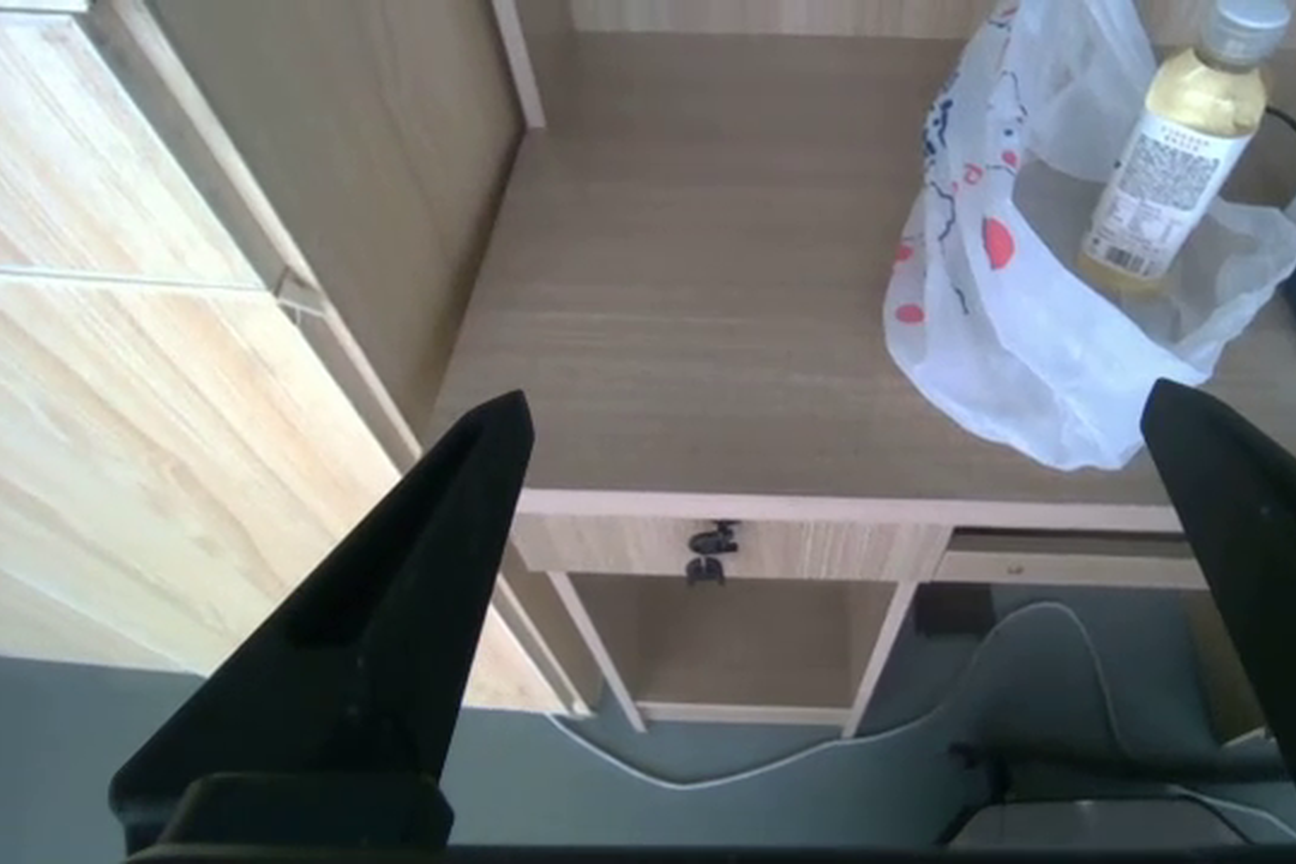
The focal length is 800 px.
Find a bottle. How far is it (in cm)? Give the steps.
Position in the image: (1206, 99)
Edges: (1140, 119), (1232, 165)
Size in pixels = √((1232 − 1140)² + (165 − 119)²) = 103 px
Real size ≈ 5.7 cm
Distance from the camera = focal length × real size / size in pixels = 800 × 5.7 / 103 = 44.3 cm
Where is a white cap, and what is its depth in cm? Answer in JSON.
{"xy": [1232, 49], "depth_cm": 40.5}
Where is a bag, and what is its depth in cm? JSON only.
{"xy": [1040, 361], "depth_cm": 42.1}
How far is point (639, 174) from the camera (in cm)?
59.3
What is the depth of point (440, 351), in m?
0.526
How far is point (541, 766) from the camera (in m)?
1.044
